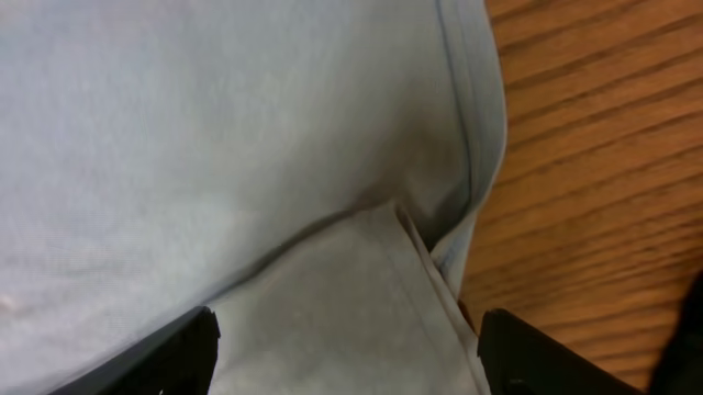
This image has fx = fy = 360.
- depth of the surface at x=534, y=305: 134 mm
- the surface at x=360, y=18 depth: 115 mm
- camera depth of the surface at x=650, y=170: 121 mm
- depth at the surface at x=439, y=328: 129 mm
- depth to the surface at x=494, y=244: 129 mm
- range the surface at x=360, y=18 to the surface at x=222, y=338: 129 mm
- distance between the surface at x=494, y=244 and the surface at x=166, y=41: 135 mm
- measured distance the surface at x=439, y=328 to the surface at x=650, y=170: 91 mm
